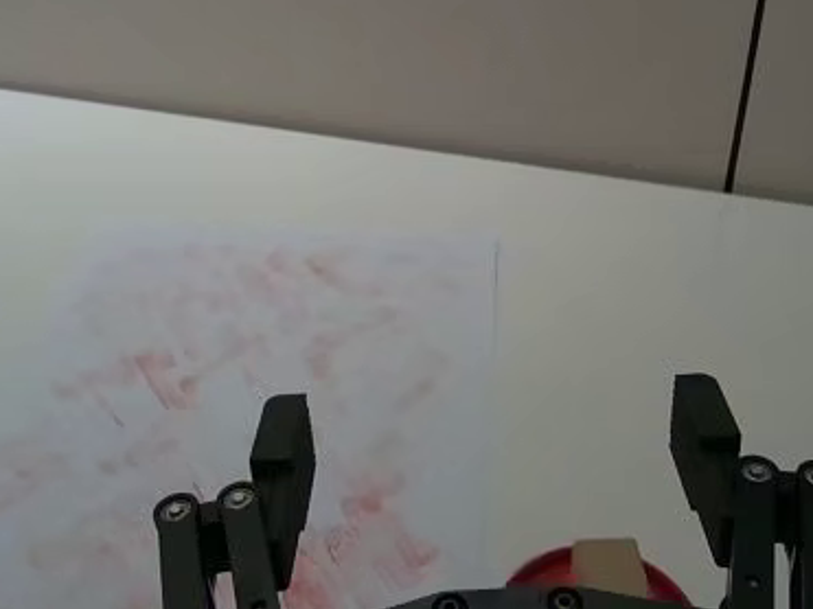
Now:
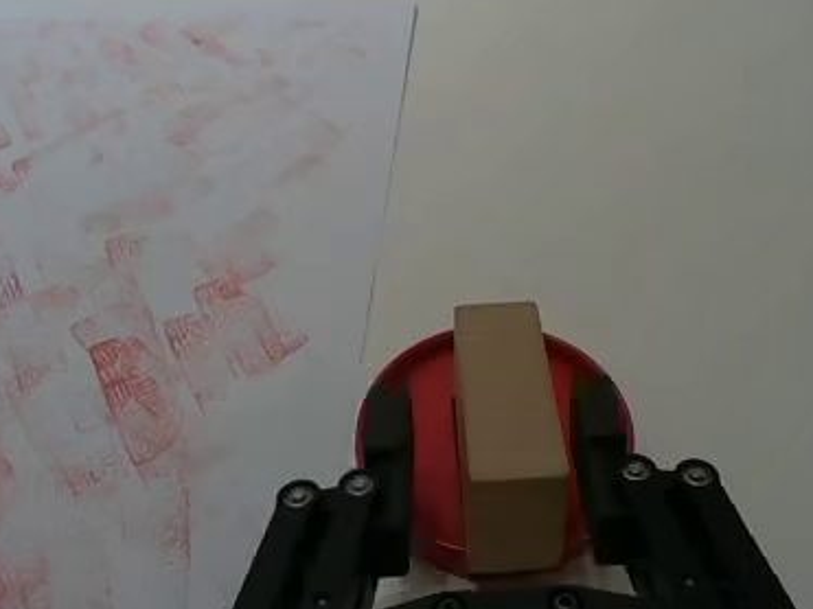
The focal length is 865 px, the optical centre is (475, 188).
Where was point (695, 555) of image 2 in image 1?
on the gripper
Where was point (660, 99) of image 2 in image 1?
[707, 337]
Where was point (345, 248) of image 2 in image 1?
[460, 470]
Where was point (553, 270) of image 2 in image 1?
[630, 495]
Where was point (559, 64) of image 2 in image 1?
[621, 301]
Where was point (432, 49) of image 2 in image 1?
[514, 284]
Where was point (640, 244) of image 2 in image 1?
hidden
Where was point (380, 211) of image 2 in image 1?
[485, 436]
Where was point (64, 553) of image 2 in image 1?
out of view
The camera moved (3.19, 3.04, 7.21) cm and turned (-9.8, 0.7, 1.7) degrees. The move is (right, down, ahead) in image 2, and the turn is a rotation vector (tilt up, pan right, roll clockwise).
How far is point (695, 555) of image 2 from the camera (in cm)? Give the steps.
In image 1: it moves with the camera, so can't triangulate
Estimated depth ~ 12.7 cm
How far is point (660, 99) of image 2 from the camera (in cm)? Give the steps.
In image 1: (707, 337)
Lens distortion: small
With the camera's turn undone = (707, 337) rotated by (9.8, -0.7, -1.7) degrees = (695, 181)
Shift in y = 181 - 99 = 82 px
Pixels from centre = 181 - 188 = -7 px
Depth = (focal length * move down - pixels from centre * move ahead) / shift = (865 * 3.04 - (-7) * 7.21) / 82 = (2629.6 - (-50.47)) / 82 = 2680.07 / 82 = 32.7 cm
